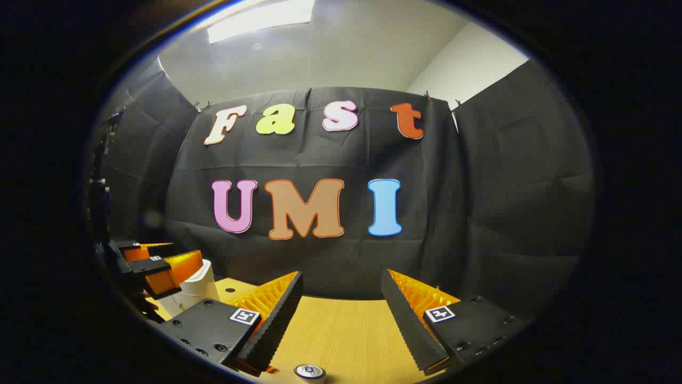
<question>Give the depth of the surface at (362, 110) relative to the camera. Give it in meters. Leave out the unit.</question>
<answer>0.827</answer>
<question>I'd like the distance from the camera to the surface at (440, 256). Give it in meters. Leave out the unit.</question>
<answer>0.736</answer>
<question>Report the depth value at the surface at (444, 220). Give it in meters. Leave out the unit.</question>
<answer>0.747</answer>
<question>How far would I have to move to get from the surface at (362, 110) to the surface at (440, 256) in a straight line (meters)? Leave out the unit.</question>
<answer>0.969</answer>
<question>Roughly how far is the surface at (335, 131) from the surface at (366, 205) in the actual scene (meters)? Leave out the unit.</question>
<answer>0.459</answer>
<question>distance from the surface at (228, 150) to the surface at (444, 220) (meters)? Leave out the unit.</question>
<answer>1.211</answer>
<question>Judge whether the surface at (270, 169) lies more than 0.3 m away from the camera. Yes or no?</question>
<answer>Yes.</answer>
